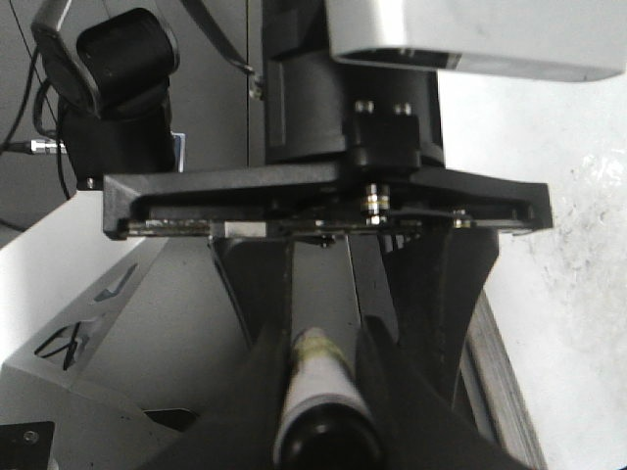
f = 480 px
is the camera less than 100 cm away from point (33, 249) Yes
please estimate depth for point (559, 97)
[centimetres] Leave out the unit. 34.0
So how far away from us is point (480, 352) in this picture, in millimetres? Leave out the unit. 302
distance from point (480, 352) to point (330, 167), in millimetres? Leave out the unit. 205
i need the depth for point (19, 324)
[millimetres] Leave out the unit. 443
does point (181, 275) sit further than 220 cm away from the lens No
